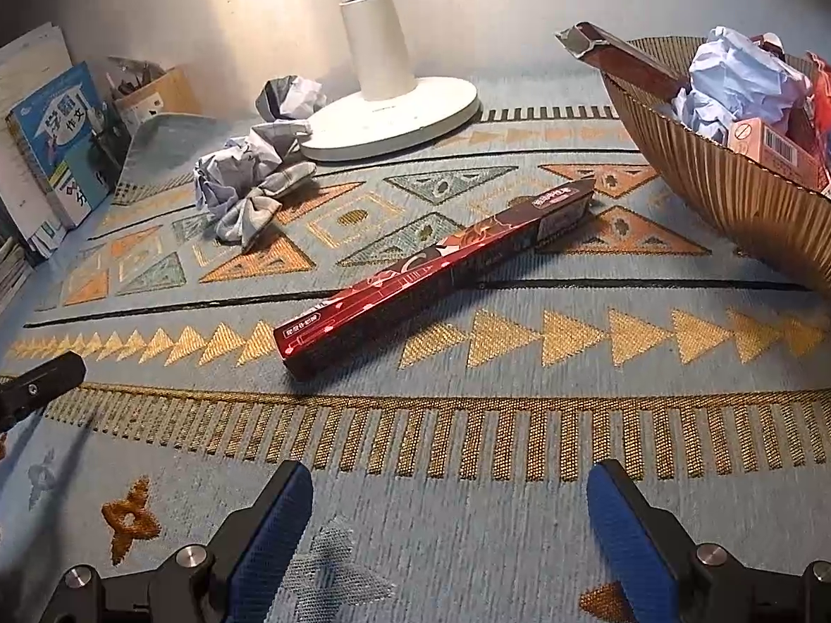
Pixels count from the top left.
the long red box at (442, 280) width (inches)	0.9
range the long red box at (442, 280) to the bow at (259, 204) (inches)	5.8
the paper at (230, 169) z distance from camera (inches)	10.0
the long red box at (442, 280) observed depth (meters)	0.181
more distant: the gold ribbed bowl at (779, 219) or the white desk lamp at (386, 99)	white desk lamp
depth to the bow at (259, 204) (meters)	0.245
